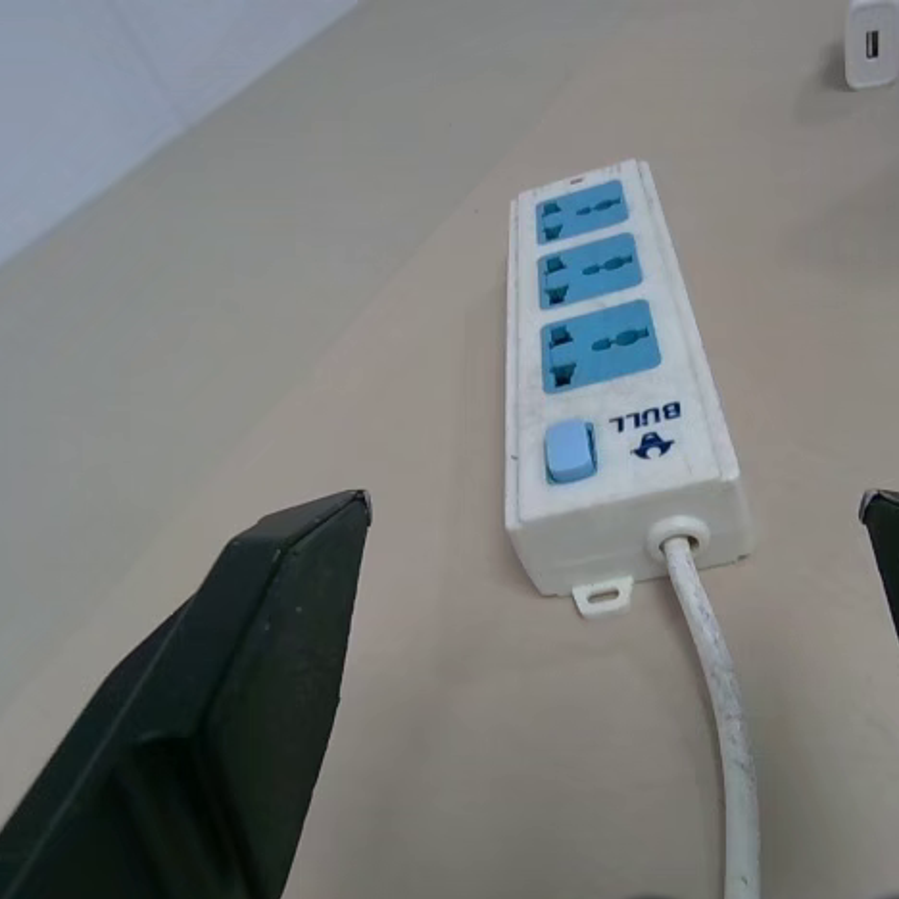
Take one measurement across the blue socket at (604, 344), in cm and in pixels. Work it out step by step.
Physical span ≈ 3.2 cm
Endpoints: (543, 360), (654, 332)
Apparent span = √((654 − 543)² + (360 − 332)²) = 114 px
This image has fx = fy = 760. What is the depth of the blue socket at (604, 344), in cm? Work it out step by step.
Distance from the camera = focal length × physical span ÷ apparent span = 760 × 3.2 ÷ 114 = 21.3 cm
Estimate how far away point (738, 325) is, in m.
0.254
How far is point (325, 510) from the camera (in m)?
0.090
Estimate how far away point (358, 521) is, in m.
0.097
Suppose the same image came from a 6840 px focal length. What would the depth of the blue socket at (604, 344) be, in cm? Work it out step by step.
Distance from the camera = focal length × physical span ÷ apparent span = 6840 × 3.2 ÷ 114 = 192.0 cm
